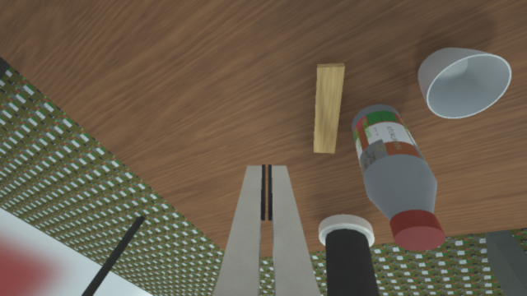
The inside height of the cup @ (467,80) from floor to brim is 4.4 cm.
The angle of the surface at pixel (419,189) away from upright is 24 deg.
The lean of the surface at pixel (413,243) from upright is 90 deg.
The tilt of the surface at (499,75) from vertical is 6 deg.
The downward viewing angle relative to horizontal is 50 deg.
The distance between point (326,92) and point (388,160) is 9.7 cm.
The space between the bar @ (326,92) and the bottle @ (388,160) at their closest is 1.7 cm.
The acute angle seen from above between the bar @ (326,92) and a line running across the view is 84 deg.
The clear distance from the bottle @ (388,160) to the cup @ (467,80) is 2.6 cm.
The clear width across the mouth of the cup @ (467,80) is 5.2 cm.
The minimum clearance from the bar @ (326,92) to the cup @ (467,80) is 6.7 cm.
